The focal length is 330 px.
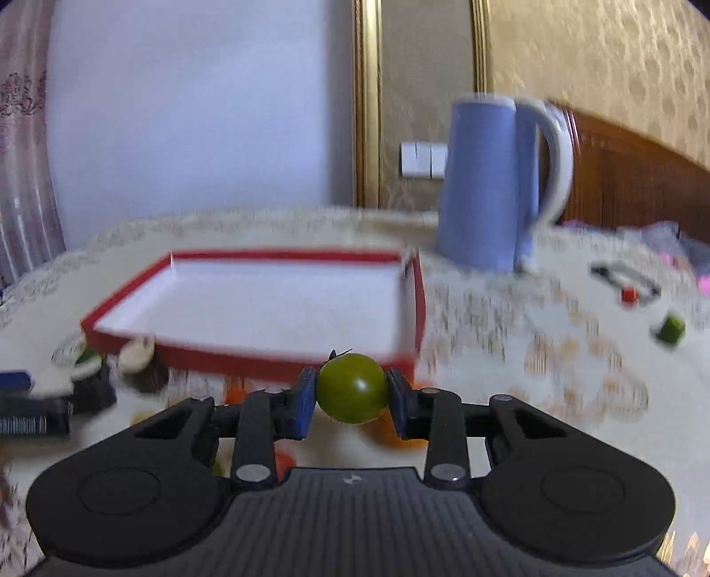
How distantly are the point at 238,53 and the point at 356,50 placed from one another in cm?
37.6

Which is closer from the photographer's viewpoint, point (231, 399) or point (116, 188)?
point (231, 399)

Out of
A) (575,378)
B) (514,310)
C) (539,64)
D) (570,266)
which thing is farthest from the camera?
(539,64)

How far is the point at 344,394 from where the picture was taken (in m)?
0.12

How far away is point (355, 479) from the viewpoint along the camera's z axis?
0.180 ft

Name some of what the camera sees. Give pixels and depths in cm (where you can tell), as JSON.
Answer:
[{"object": "blue kettle", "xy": [483, 187], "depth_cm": 37.3}, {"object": "red tray", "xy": [412, 302]}, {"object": "green tomato", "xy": [352, 389], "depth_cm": 12.2}]

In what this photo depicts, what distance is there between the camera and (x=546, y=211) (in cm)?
33.8

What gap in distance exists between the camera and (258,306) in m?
0.33

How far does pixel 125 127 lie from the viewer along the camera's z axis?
33.09 inches

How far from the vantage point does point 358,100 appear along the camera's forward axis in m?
0.79

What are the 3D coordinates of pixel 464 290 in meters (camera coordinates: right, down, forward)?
(0.129, -0.006, 0.363)

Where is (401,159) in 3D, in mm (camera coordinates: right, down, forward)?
(142, -380, 868)

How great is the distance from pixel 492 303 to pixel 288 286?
0.22m

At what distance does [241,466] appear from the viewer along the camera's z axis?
0.06 m

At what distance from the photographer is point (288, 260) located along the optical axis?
1.259ft

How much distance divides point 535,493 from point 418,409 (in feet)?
0.17

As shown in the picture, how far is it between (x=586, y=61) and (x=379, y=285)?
4.074ft

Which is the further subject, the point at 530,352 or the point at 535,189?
the point at 535,189
